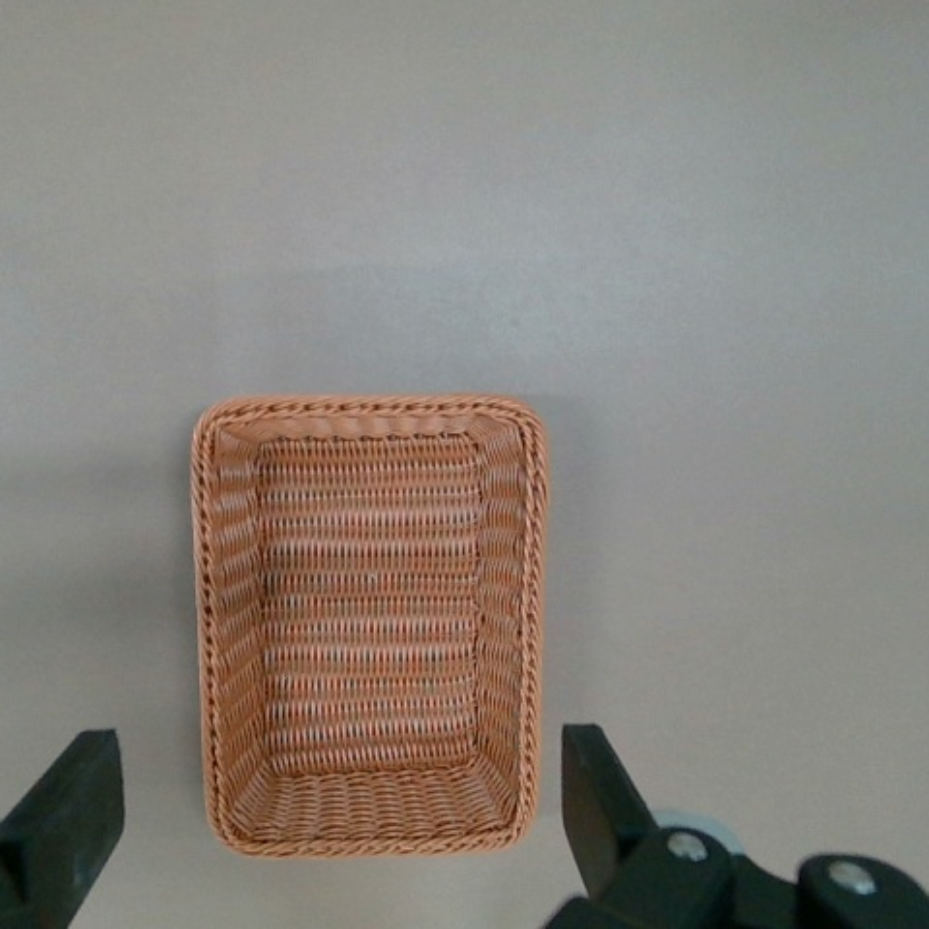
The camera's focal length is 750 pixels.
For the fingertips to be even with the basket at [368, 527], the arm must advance 40.0 cm.
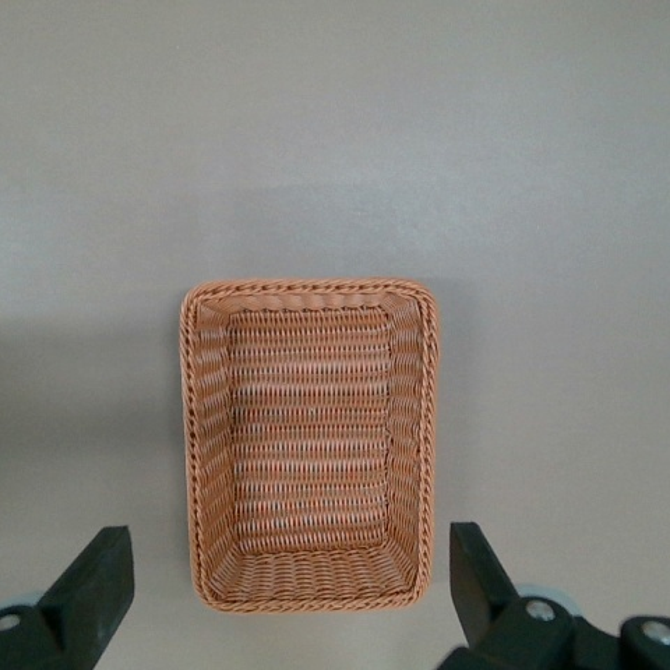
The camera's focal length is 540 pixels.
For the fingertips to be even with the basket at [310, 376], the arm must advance 39.8 cm.
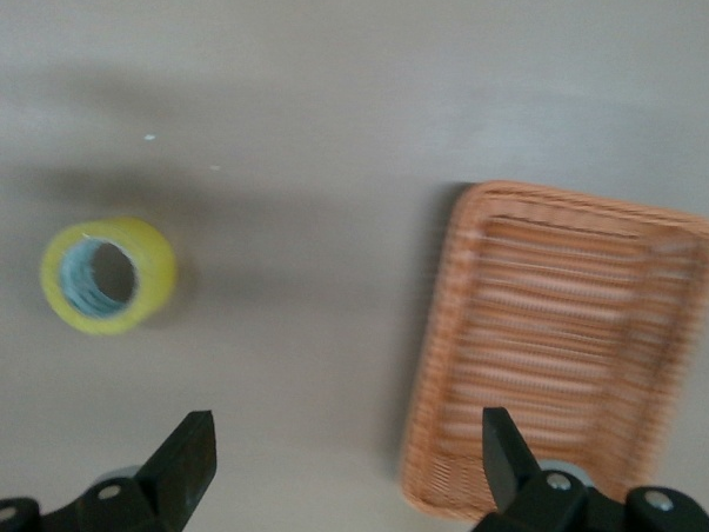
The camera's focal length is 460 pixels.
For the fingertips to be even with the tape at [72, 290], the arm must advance 25.8 cm.
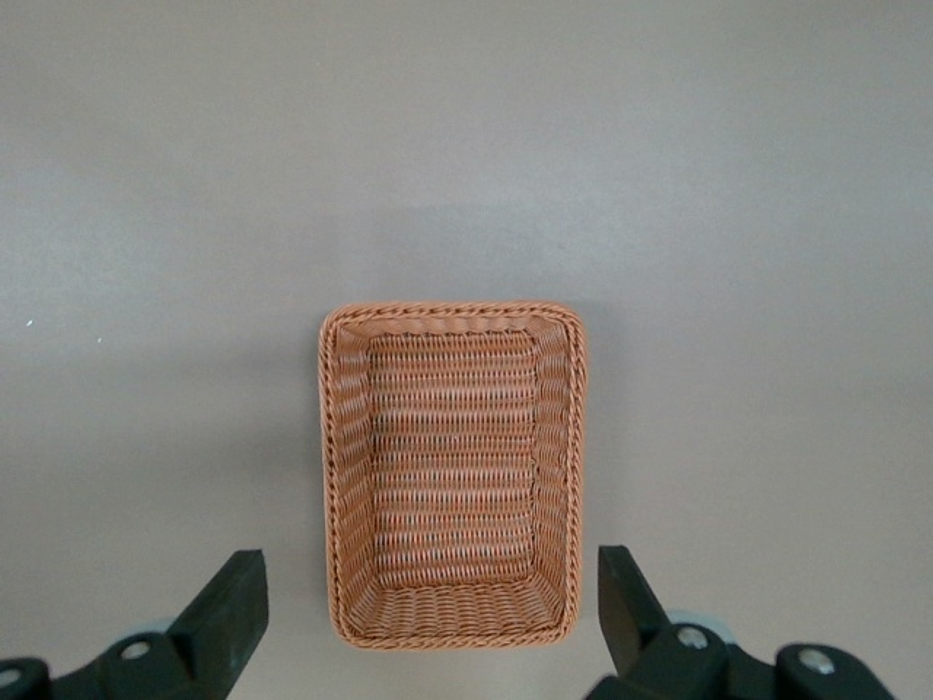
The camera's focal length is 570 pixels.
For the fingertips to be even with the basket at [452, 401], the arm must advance 40.1 cm.
